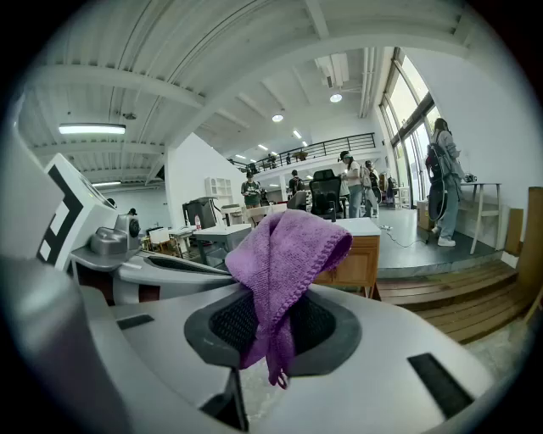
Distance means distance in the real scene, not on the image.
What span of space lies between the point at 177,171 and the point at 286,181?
201.80 inches

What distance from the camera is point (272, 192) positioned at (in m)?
7.15

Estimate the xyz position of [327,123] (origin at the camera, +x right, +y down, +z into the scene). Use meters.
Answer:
(2.506, -4.526, 5.025)

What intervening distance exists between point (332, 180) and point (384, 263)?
136.7 cm

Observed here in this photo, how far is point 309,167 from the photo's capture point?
586.4cm

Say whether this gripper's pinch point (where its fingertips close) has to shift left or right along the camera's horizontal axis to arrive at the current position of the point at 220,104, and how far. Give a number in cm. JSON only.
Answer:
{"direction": "left", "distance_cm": 83.3}

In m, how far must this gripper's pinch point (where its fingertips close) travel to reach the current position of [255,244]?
0.03

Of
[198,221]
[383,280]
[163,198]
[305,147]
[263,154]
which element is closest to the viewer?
[383,280]

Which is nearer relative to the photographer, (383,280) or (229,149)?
(383,280)

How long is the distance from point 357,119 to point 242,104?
17.044 ft

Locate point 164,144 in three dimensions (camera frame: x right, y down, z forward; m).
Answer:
(-2.678, -1.797, 2.285)

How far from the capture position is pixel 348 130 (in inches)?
189.02

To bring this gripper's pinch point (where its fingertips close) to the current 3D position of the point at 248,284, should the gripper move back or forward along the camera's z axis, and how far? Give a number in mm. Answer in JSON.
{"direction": "back", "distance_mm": 21}

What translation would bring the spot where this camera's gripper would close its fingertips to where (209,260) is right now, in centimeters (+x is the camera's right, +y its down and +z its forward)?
(-94.5, 56.7, 159.7)

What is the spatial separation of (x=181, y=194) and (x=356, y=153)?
22.028 ft

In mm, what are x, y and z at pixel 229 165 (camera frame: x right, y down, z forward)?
(-1817, -2134, 4821)

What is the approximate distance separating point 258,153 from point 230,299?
776.0 cm

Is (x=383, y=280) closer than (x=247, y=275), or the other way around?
(x=247, y=275)

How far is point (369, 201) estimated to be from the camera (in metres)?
2.00

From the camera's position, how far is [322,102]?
445.1 centimetres

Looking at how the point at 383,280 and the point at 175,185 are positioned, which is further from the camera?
the point at 175,185

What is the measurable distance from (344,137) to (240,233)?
6.36m

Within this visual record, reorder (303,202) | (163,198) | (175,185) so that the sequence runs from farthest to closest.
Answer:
(163,198) → (175,185) → (303,202)

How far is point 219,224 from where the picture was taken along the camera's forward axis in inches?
115.36

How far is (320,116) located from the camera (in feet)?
16.11

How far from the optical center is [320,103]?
4527 millimetres

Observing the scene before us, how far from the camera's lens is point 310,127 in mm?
5343
